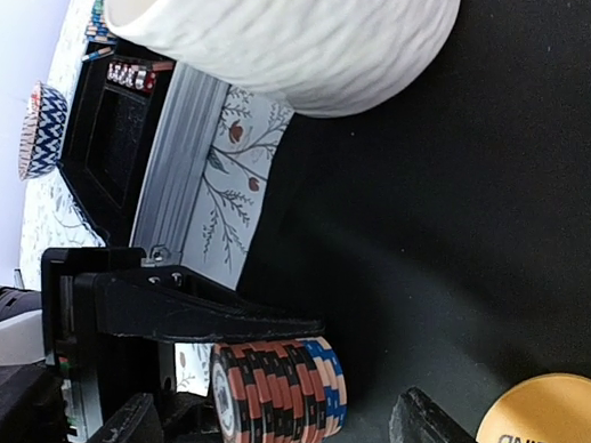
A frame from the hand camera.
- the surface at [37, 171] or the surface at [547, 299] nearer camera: The surface at [547, 299].
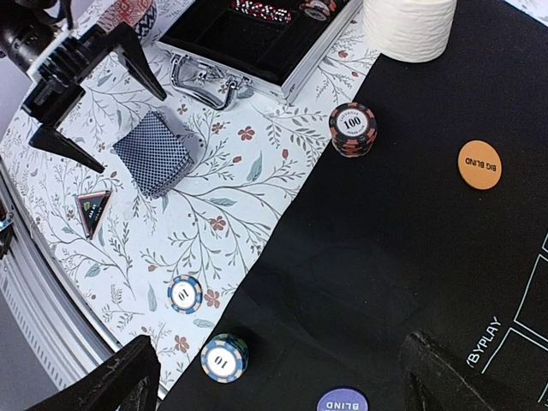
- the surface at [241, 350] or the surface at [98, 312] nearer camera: The surface at [241, 350].
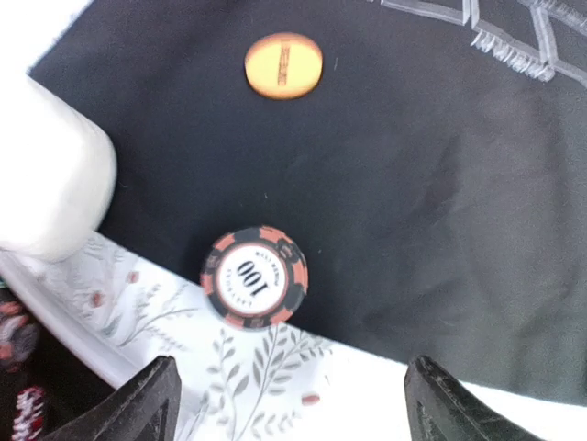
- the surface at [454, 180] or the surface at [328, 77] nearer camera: The surface at [454, 180].
